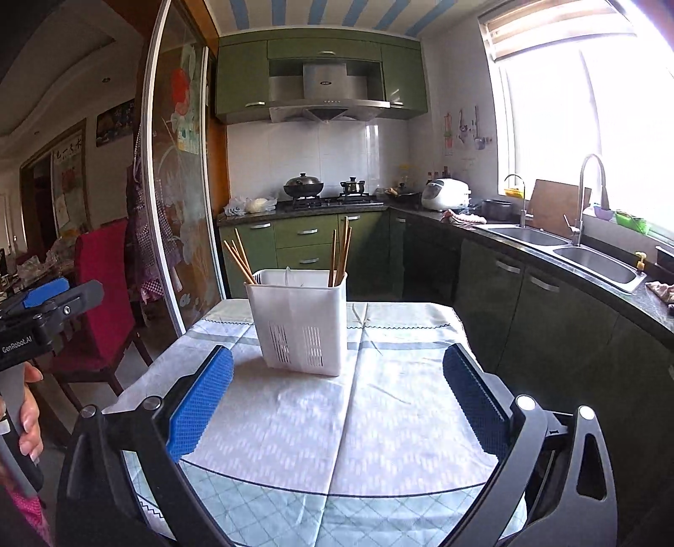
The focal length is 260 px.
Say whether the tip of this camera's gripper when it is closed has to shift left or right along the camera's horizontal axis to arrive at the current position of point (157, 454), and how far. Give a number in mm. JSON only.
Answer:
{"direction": "left", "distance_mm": 49}

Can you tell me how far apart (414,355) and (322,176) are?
2119 millimetres

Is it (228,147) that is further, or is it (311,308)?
(228,147)

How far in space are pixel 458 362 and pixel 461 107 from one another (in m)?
2.142

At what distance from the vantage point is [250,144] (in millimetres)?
2027

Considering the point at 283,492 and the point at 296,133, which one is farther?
the point at 296,133

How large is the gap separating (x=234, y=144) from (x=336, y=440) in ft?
7.870

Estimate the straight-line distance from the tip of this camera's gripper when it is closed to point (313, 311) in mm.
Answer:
222

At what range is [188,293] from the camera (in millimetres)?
1173

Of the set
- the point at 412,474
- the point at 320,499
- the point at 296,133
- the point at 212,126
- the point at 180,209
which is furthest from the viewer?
the point at 296,133

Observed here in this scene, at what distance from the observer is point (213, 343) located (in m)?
0.484

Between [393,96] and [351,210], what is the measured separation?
1.083 meters

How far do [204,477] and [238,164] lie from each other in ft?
7.731

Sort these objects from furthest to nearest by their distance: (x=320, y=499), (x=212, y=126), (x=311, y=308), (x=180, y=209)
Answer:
1. (x=212, y=126)
2. (x=180, y=209)
3. (x=311, y=308)
4. (x=320, y=499)

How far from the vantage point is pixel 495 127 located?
48.98 inches

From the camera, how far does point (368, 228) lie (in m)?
1.922

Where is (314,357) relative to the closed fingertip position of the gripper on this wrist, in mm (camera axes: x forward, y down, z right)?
(255, 86, -32)

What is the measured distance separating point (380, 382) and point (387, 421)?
3.06 inches

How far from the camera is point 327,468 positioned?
23.9 cm

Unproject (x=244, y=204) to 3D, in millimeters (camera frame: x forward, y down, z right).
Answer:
(1908, -578, -712)

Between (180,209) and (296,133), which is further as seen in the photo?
(296,133)

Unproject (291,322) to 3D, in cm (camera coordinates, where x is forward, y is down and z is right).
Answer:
(36.6, 6.5, -6.2)

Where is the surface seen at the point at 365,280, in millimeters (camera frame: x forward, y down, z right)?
(2090, 20, 243)

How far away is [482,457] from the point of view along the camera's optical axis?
0.720 feet

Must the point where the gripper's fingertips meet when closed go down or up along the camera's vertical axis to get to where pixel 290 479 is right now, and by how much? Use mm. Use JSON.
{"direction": "down", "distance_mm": 192}

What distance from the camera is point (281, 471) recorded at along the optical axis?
9.25 inches

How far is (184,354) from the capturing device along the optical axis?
0.446 meters
